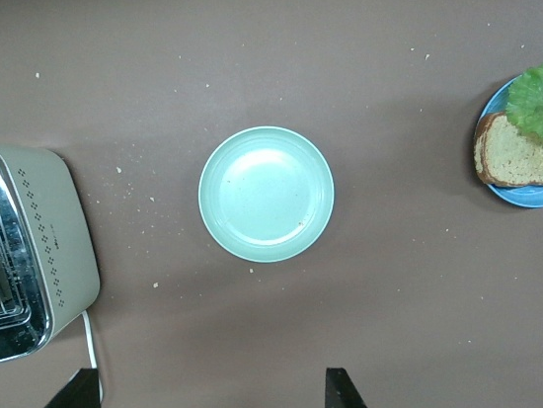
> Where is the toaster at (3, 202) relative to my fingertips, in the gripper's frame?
238 mm to the left / 72 mm up / 243 mm forward
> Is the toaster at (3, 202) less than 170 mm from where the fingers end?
No
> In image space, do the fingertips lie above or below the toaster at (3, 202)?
Below
